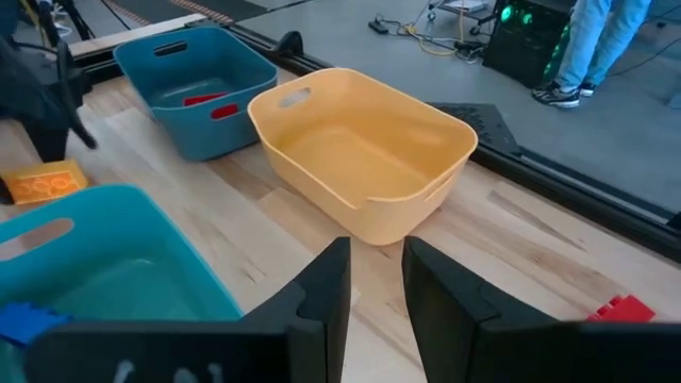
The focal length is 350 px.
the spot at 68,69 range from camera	0.322 meters.
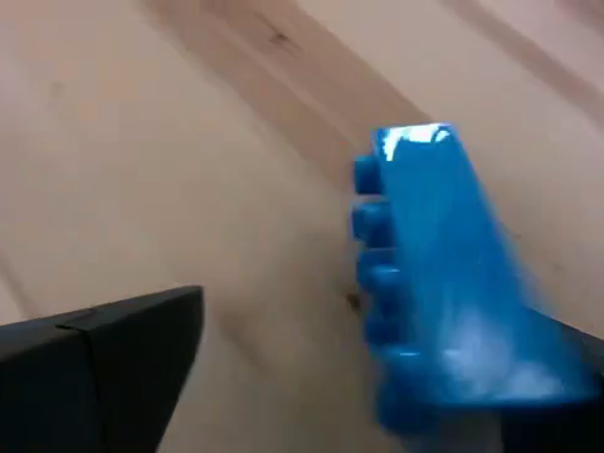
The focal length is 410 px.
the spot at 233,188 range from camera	0.116 meters.
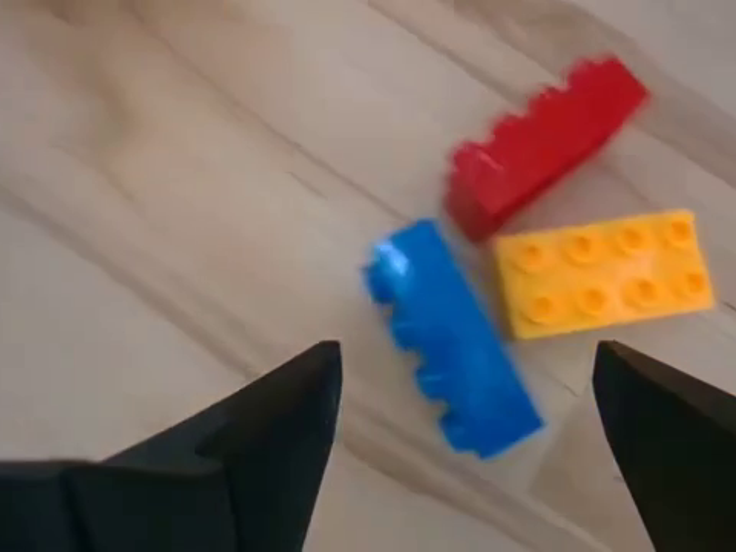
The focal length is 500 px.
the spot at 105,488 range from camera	0.041 meters.
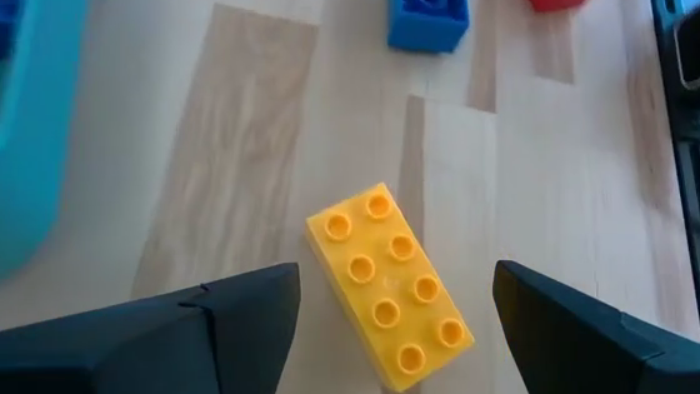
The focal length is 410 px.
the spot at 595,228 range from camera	0.178 meters.
